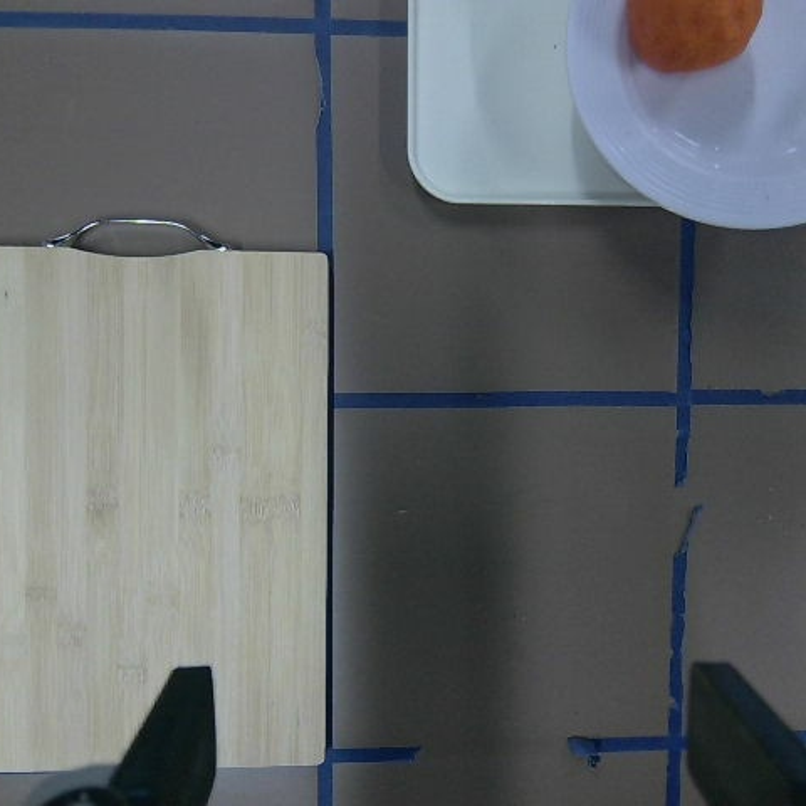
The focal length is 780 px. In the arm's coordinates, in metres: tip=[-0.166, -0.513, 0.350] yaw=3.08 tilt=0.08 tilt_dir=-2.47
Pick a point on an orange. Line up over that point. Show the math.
Orange: at (679, 34)
Going straight down, the gripper lands at: (370, 466)
Error right in the image: about 0.183 m
Error up in the image: about 0.263 m
Image right, in the arm's axes = (cos(yaw), sin(yaw)) = (cos(3.08), sin(3.08)) = (-0.998, 0.062)
Image up, in the arm's axes = (-sin(yaw), cos(yaw)) = (-0.062, -0.998)
Move = error right * image right + error up * image up = 0.183 * (-0.998, 0.062) + 0.263 * (-0.062, -0.998) = (-0.199, -0.251) m
New position = tip + move = (-0.166, -0.513) + (-0.199, -0.251) = (-0.365, -0.764) m
Length of the move = sqrt((-0.199)^2 + (-0.251)^2) = 0.320 m
Lined up before moving (within 0.02 m)? 0.320 >= 0.02, so no
